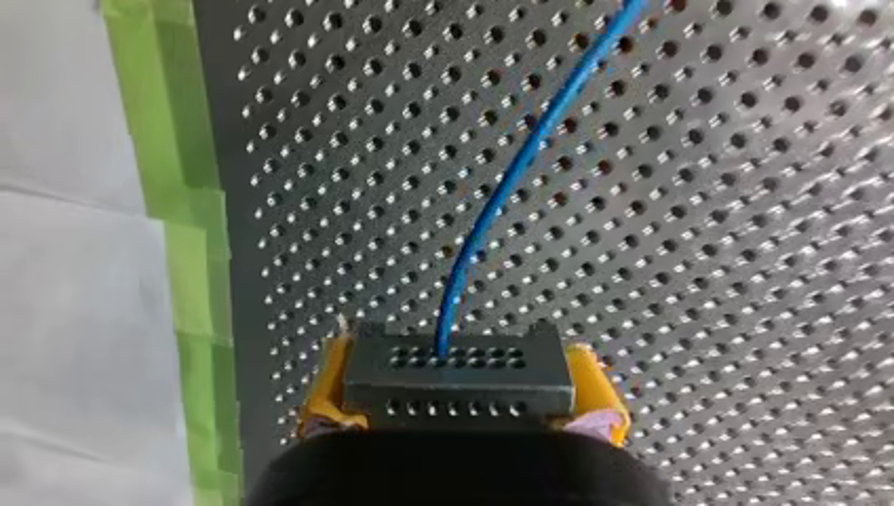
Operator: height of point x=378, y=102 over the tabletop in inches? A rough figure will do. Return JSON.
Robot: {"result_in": 0}
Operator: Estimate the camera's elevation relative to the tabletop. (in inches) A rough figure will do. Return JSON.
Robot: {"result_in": 13}
